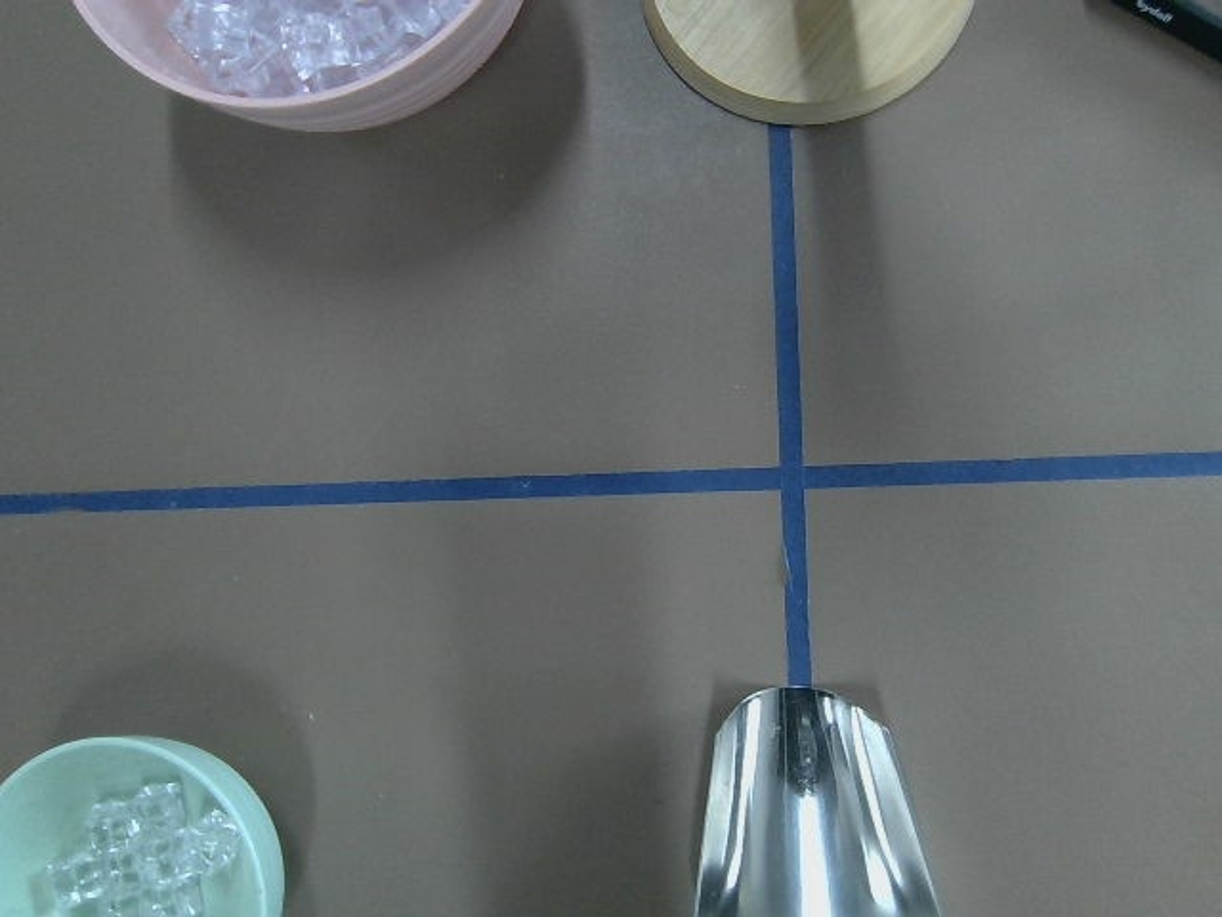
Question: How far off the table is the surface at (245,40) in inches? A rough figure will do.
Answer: 2 inches

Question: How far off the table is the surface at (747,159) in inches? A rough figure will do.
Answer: 0 inches

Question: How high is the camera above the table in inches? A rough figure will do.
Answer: 16 inches

